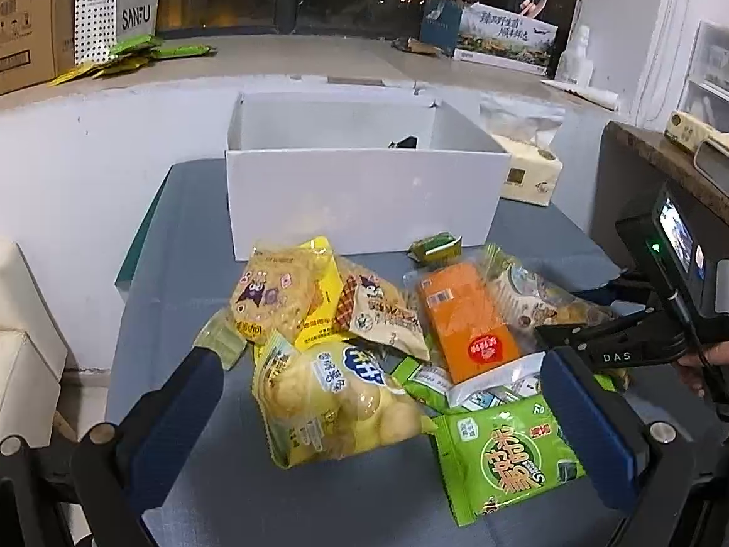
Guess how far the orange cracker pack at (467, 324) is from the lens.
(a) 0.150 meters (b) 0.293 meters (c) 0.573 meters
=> (b)
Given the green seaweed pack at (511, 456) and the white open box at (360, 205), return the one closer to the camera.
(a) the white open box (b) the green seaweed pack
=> (b)
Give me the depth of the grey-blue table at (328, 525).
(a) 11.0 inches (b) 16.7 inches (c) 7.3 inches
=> (c)
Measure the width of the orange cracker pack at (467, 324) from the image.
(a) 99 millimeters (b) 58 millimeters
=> (b)
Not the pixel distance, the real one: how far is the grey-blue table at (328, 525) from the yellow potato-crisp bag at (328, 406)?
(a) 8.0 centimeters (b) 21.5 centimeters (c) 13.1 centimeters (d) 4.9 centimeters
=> (a)
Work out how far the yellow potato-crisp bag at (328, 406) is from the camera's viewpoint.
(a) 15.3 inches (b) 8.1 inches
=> (b)
